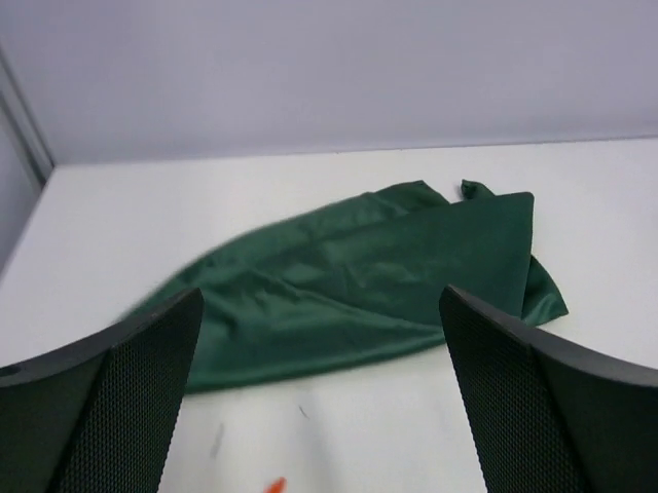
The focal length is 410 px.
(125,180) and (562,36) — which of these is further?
(562,36)

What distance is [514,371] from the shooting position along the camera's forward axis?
0.316ft

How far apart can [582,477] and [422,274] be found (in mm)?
312

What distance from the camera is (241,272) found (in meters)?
0.358

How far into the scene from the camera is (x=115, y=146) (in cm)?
52.7

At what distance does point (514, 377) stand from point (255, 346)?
0.257 metres

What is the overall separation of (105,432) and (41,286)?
369 mm

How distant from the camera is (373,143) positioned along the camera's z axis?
0.604 m

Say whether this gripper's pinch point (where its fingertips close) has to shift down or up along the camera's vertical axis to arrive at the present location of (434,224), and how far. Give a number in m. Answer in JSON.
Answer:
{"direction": "up", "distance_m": 0.044}

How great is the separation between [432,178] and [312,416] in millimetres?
372

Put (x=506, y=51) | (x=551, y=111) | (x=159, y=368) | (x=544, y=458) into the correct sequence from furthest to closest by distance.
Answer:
(x=551, y=111) > (x=506, y=51) > (x=159, y=368) > (x=544, y=458)

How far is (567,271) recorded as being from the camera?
44.1 centimetres

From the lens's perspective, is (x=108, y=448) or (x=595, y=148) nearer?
(x=108, y=448)

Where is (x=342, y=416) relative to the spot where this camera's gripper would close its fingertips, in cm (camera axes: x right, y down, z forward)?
(1.3, 11.1, 15.9)

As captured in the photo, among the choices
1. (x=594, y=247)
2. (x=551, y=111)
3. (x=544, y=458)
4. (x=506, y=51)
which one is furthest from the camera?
(x=551, y=111)

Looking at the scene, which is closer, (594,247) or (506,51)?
(594,247)

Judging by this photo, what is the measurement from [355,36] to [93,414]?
20.18 inches

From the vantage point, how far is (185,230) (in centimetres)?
44.7

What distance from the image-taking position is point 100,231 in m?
0.438

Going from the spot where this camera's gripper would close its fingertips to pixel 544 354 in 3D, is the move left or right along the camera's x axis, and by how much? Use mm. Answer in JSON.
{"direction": "right", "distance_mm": 50}

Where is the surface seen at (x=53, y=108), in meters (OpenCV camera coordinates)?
(-0.332, -0.169, 0.480)

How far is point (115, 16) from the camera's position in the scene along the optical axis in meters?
0.429

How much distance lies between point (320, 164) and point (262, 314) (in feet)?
0.939

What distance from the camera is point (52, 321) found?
1.147 feet

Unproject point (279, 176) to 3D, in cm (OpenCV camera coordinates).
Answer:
(-6.8, -9.6, 53.6)

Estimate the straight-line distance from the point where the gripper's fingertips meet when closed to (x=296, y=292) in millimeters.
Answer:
206

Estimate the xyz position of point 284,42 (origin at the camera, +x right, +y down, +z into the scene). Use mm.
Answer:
(-55, -248, 481)
